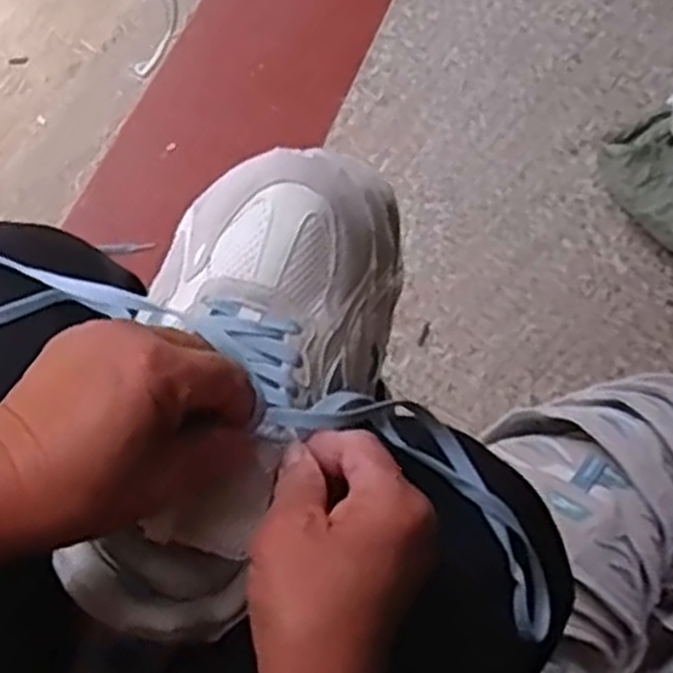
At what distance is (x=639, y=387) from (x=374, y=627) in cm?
56.8

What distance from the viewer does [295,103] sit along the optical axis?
1022mm

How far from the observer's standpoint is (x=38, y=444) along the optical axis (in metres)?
0.313

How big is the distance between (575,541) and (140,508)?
0.455m

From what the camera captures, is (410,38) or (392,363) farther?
(410,38)

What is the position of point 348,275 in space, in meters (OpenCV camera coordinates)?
(0.005, -0.031, 0.450)

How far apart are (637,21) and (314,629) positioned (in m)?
1.069

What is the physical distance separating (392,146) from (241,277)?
646mm

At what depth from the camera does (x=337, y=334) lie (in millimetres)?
445

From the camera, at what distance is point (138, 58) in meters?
1.021

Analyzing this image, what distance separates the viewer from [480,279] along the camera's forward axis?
0.995 metres

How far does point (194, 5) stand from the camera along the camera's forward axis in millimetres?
1052

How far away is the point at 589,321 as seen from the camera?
3.297ft

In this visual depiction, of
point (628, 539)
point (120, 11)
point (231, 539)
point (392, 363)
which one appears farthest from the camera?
point (120, 11)

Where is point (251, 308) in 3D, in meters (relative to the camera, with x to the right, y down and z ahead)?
(-0.041, -0.014, 0.425)

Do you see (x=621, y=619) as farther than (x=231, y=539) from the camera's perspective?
Yes

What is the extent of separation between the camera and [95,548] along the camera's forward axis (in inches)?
16.18

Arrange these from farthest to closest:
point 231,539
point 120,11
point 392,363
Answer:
1. point 120,11
2. point 392,363
3. point 231,539

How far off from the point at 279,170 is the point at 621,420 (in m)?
0.462

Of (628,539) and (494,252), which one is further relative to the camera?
(494,252)

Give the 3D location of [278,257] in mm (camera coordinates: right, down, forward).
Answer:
(-29, -38, 429)

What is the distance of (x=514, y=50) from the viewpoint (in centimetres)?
111.9

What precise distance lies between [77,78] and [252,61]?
21.1 centimetres
